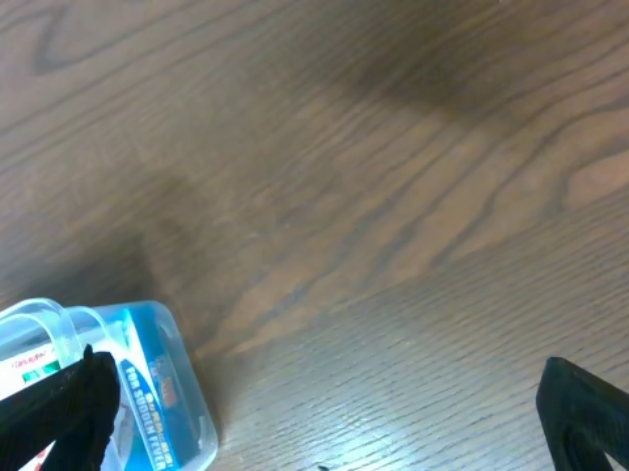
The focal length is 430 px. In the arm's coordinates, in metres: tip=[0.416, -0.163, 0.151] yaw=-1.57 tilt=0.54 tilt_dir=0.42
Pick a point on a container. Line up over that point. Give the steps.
Container: pixel (30, 340)
Spot straight below the gripper: (392, 309)
Gap right in the image ~ -0.181 m
Gap up in the image ~ -0.015 m
Image right, in the arm's axes = (cos(yaw), sin(yaw)) = (cos(-1.57), sin(-1.57)) = (0.001, -1.000)
Image up, in the arm's axes = (-sin(yaw), cos(yaw)) = (1.000, 0.001)
Move = gap right * image right + gap up * image up = -0.181 * (0.001, -1.000) + (-0.015) * (1.000, 0.001) = (-0.015, 0.181) m
Goal = tip + move = (0.416, -0.163) + (-0.015, 0.181) = (0.401, 0.018) m
Length of the move = sqrt((-0.015)**2 + 0.181**2) = 0.182 m
Lined up before the move (within 0.02 m)? 0.182 >= 0.02, so no
